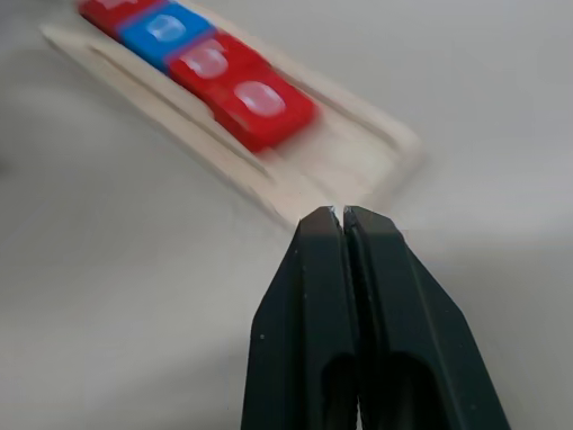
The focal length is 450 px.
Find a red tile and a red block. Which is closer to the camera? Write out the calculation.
Red tile: at (218, 56), depth ≈ 18.4 cm
Red block: at (116, 1), depth ≈ 20.6 cm
Comparison: 18.4 < 20.6
Closer to the camera: red tile
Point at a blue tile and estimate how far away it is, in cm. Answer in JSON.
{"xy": [161, 32], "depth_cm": 19.3}
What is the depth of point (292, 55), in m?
0.194
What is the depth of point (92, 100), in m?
0.181
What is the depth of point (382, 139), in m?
0.166
